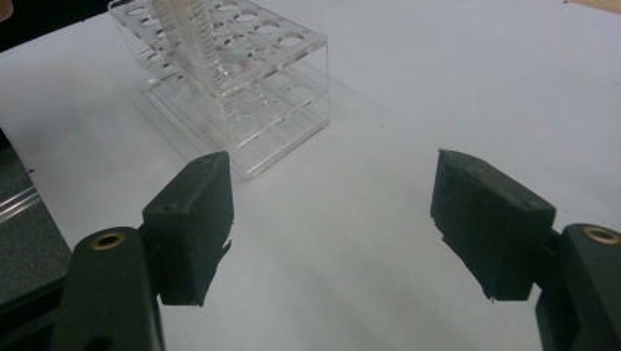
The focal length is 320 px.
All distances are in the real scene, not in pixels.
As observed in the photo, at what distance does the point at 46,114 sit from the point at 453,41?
38.0 centimetres

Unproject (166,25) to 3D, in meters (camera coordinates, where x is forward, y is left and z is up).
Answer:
(0.179, 0.081, 0.085)

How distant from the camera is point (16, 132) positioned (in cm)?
26.5

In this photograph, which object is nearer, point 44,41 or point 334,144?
point 334,144

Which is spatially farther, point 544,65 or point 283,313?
point 544,65

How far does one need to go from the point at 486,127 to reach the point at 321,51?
0.546 feet

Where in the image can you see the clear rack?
(255, 94)

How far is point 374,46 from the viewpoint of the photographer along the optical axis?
31.2 cm

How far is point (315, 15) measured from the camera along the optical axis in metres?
0.357

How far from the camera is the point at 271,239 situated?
0.192m

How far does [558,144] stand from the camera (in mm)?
223

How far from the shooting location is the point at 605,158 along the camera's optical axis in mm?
213

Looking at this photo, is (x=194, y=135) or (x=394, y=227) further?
(x=194, y=135)

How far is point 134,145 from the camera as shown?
24.8 cm

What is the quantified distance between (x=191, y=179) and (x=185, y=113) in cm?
20.4

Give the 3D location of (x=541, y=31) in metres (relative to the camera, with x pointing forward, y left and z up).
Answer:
(0.309, -0.226, 0.141)

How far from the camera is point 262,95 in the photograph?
225mm

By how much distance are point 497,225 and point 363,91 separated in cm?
21.6
